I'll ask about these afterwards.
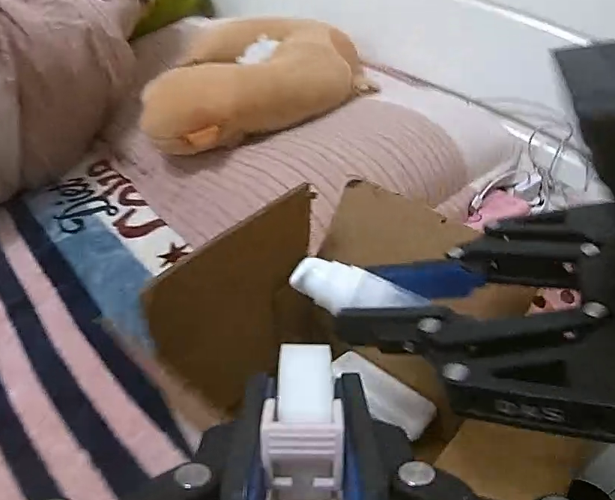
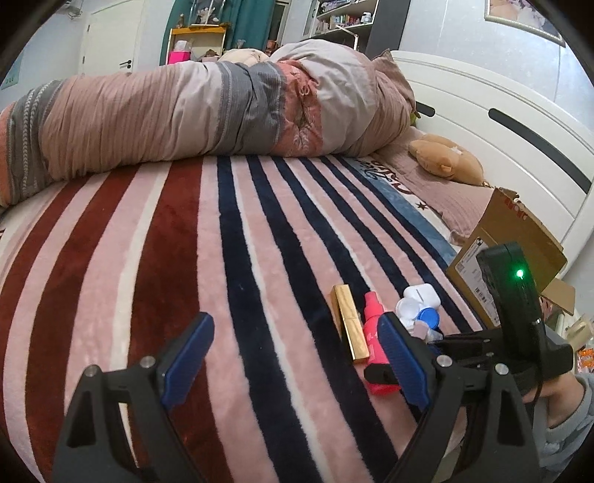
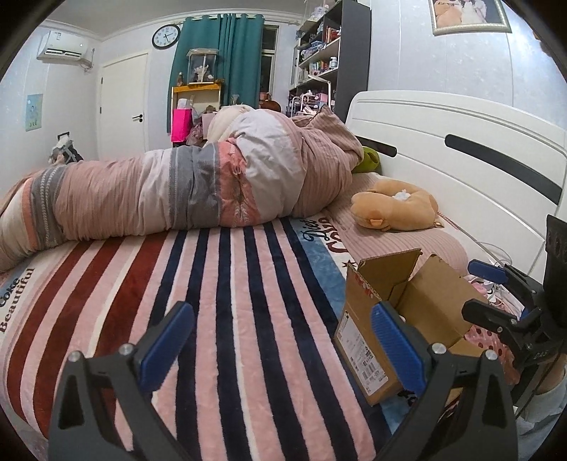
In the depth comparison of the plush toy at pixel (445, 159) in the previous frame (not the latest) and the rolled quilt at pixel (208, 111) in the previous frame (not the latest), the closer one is the rolled quilt.
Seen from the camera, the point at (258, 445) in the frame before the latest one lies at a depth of 12.5 cm.
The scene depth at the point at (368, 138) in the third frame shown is 112.4 cm.
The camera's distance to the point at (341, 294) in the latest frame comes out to 45.9 cm.
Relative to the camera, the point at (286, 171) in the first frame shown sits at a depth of 46.3 cm.
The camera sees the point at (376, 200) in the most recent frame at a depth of 56.8 cm.
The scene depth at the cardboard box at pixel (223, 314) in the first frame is 27.9 cm.
